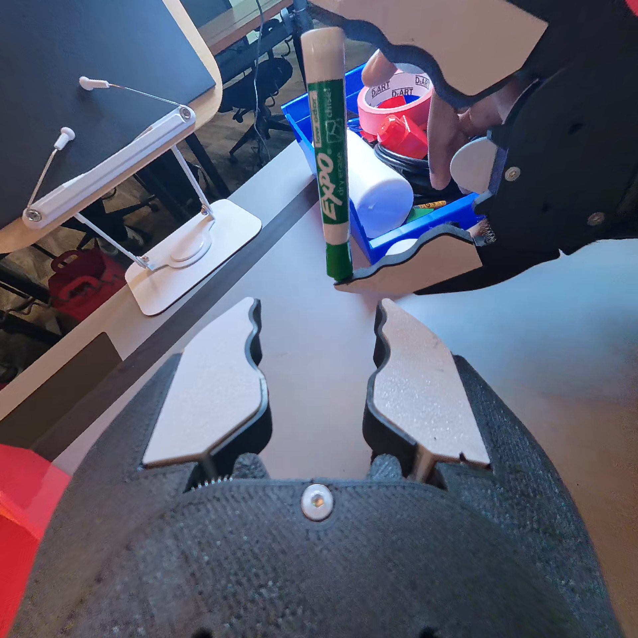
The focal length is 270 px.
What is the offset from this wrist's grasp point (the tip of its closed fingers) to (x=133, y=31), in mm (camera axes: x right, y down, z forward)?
(-193, -290, 134)

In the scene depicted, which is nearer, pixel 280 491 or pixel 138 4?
pixel 280 491

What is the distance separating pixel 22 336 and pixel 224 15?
248.6 cm

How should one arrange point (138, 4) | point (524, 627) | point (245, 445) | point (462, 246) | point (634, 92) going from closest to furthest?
point (524, 627), point (245, 445), point (634, 92), point (462, 246), point (138, 4)

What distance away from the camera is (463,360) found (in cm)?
9.0

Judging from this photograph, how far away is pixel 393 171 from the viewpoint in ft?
0.934

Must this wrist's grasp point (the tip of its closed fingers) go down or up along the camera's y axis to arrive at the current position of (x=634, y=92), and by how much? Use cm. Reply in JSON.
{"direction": "up", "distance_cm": 7.1}

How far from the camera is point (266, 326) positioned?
12.52 inches

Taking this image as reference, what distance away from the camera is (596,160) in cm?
10.8

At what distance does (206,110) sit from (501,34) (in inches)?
13.58

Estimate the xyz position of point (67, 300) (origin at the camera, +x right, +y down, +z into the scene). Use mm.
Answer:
(-1253, -93, 1333)

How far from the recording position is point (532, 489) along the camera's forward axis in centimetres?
5.6

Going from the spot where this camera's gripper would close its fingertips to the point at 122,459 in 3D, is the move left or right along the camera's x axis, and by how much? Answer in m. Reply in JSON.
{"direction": "left", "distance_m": 0.044}

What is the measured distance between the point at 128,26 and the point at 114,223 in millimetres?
1975

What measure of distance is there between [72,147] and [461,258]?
15.12 inches

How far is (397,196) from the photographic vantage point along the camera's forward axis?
29.2cm

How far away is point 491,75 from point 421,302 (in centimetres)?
19.1

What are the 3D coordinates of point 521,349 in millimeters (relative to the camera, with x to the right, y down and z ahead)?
(170, 25, 224)

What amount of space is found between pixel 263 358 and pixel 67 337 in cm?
36.0

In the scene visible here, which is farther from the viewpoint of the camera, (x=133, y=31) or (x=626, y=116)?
(x=133, y=31)

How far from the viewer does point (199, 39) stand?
0.310 meters

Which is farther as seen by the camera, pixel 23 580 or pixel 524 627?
pixel 23 580

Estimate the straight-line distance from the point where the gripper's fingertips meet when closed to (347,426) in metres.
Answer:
0.138

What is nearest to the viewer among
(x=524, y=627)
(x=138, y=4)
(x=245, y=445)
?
(x=524, y=627)

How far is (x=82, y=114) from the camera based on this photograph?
0.274 m

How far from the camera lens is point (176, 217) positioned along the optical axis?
1230 mm

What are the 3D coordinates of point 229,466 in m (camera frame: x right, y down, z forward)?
(-0.023, 0.037, 0.068)
